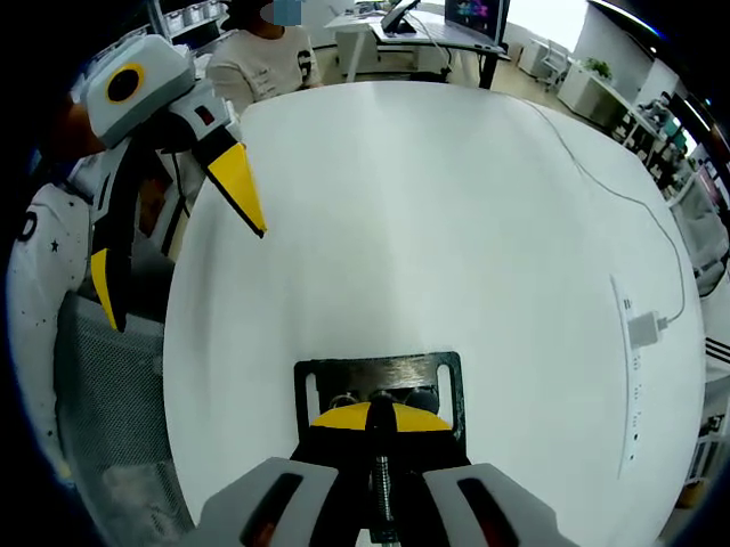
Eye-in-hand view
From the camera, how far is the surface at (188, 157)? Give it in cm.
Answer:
53.4 cm.
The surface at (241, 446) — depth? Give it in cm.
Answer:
16.6 cm.
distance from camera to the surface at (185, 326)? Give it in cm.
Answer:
20.4 cm.
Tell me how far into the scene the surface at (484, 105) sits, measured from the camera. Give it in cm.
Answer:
32.6 cm.
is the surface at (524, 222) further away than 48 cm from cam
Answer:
Nope.
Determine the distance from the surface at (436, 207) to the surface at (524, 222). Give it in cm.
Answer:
10.8 cm.
